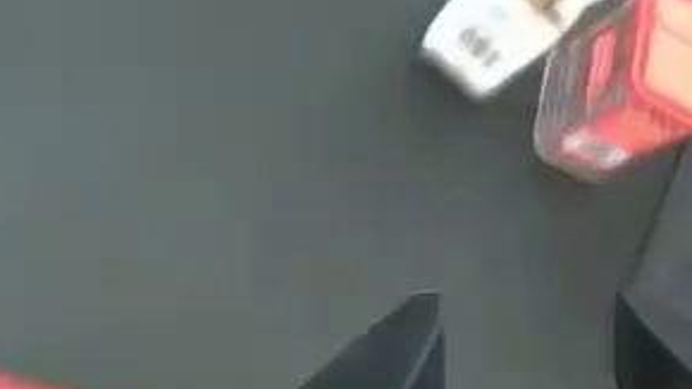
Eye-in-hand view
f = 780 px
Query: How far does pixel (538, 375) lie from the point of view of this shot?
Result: About 13.8in
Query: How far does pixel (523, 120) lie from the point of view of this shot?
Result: About 15.3in
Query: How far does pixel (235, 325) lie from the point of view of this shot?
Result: About 12.1in
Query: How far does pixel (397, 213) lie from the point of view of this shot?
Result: About 13.7in
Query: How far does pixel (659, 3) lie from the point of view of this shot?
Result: About 13.1in
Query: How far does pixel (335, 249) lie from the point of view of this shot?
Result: About 13.1in
